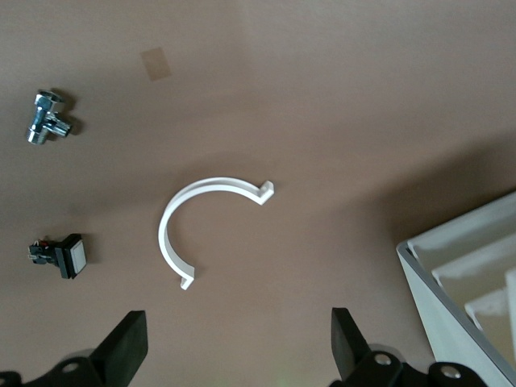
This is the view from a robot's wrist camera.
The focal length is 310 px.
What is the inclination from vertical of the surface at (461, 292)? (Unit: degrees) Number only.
7
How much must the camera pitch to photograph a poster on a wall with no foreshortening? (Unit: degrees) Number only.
63
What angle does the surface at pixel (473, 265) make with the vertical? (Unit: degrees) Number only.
51
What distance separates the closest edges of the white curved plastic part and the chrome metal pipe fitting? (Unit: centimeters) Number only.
13.3
